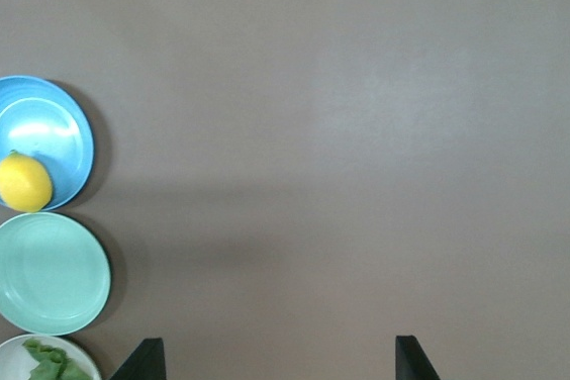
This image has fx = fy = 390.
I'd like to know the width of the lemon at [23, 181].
7.9 cm
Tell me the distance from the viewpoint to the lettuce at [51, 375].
61.5 cm
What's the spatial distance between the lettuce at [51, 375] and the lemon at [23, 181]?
31.5 cm
